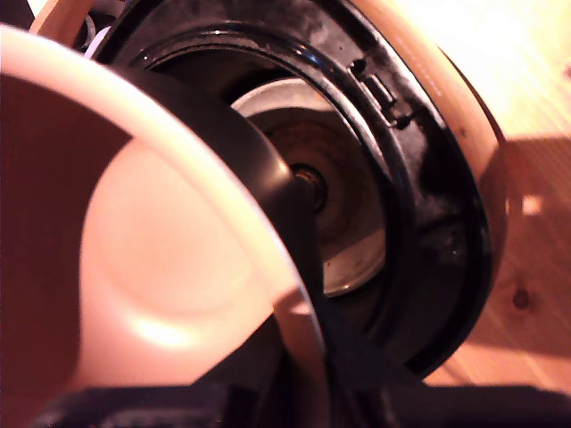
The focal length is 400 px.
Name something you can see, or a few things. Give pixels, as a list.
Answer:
- pot [169,259]
- silvery heating plate [351,188]

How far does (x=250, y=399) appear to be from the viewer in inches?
2.74

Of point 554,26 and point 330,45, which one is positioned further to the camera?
point 554,26

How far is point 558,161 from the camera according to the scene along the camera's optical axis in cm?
29.1

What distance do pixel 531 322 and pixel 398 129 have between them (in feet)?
0.859

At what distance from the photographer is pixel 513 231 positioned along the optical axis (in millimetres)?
316

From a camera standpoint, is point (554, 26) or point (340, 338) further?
point (554, 26)

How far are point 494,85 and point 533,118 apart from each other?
36 millimetres

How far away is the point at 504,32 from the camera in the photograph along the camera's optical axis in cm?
28.4

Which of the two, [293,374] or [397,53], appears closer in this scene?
[293,374]

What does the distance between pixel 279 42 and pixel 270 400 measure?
13.9cm

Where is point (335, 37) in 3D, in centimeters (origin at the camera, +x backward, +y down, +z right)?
(-15.9, -6.9, 1.8)

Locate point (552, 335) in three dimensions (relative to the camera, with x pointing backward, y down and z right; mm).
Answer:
(-326, 99, 212)

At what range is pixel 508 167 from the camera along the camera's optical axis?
0.306 meters

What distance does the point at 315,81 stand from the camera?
0.165m

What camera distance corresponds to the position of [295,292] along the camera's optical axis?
0.088 m

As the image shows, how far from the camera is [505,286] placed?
0.330m
